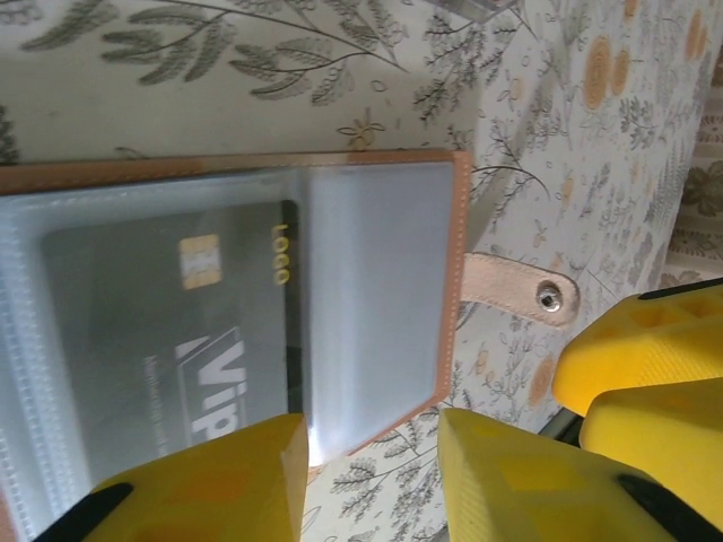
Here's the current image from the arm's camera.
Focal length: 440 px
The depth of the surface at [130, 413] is 9.0 cm.
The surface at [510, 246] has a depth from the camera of 22.5 cm.
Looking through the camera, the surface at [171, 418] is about 9.7 cm away.
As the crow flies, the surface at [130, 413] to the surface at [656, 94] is 41.7 cm.
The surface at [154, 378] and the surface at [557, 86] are 22.4 cm apart.
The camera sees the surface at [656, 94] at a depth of 34.6 cm.
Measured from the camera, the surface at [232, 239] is 9.7 cm away.
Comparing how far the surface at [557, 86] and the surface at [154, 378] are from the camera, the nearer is the surface at [154, 378].
